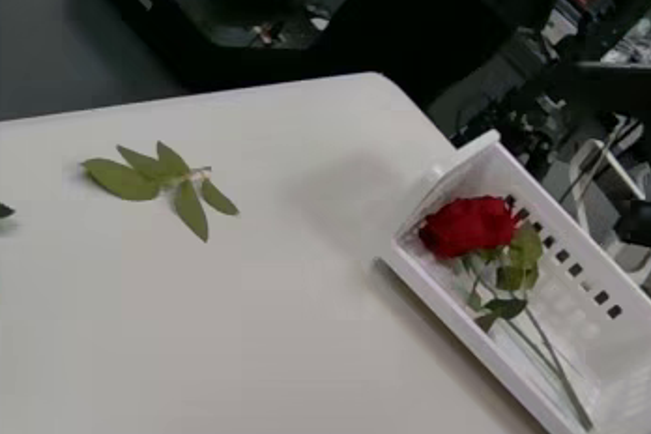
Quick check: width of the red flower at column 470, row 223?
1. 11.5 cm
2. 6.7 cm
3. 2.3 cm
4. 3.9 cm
2.
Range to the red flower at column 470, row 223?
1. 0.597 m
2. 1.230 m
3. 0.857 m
3.
